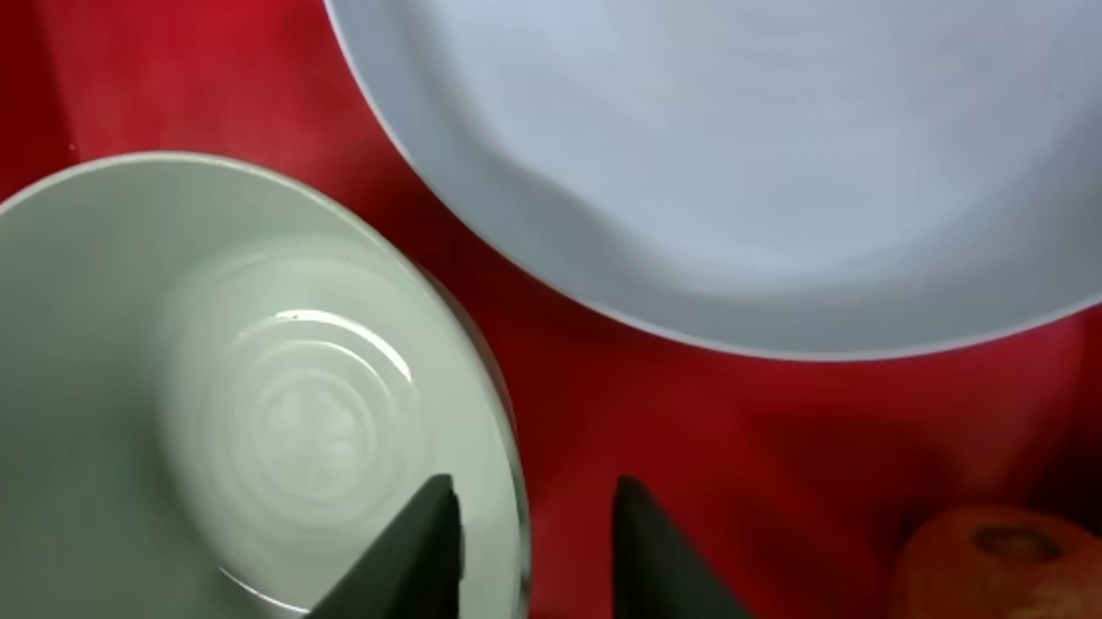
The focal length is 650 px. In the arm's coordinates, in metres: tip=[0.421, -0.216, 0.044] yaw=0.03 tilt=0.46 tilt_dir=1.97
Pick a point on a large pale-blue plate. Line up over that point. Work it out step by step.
Large pale-blue plate: pixel (758, 115)
Where the gripper would land: (573, 427)
Offset right in the picture ≈ 0.037 m
Offset up in the picture ≈ 0.066 m
Picture right, in the arm's axes = (cos(yaw), sin(yaw)) = (cos(0.03), sin(0.03)) = (1.000, 0.030)
Picture up, in the arm's axes = (-sin(yaw), cos(yaw)) = (-0.030, 1.000)
Move = offset right · picture right + offset up · picture up = 0.037 · (1.000, 0.030) + 0.066 · (-0.030, 1.000) = (0.035, 0.067) m
Goal = tip + move = (0.421, -0.216) + (0.035, 0.067) = (0.456, -0.149) m
Length of the move = √(0.035² + 0.067²) = 0.076 m
Lined up to begin with (within 0.02 m)? 0.076 ≥ 0.02, so no
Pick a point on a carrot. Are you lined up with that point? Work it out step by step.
Carrot: pixel (1000, 567)
Where the gripper would land: (573, 427)
Offset right in the picture ≈ 0.072 m
Offset up in the picture ≈ -0.011 m
Picture right, in the arm's axes = (cos(yaw), sin(yaw)) = (cos(0.03), sin(0.03)) = (1.000, 0.030)
Picture up, in the arm's axes = (-sin(yaw), cos(yaw)) = (-0.030, 1.000)
Move = offset right · picture right + offset up · picture up = 0.072 · (1.000, 0.030) + (-0.011) · (-0.030, 1.000) = (0.072, -0.009) m
Goal = tip + move = (0.421, -0.216) + (0.072, -0.009) = (0.493, -0.225) m
Length of the move = √(0.072² + (-0.009)²) = 0.073 m
Lined up (within 0.02 m)? 0.073 ≥ 0.02, so no
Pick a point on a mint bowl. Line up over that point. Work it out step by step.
Mint bowl: pixel (139, 417)
Where the gripper would land: (573, 427)
Offset right in the picture ≈ -0.100 m
Offset up in the picture ≈ 0.000 m
Picture right, in the arm's axes = (cos(yaw), sin(yaw)) = (cos(0.03), sin(0.03)) = (1.000, 0.030)
Picture up, in the arm's axes = (-sin(yaw), cos(yaw)) = (-0.030, 1.000)
Move = offset right · picture right + offset up · picture up = -0.100 · (1.000, 0.030) + 0.000 · (-0.030, 1.000) = (-0.100, -0.003) m
Goal = tip + move = (0.421, -0.216) + (-0.100, -0.003) = (0.321, -0.219) m
Length of the move = √((-0.100)² + (-0.003)²) = 0.100 m
Lined up to begin with (within 0.02 m)? 0.100 ≥ 0.02, so no
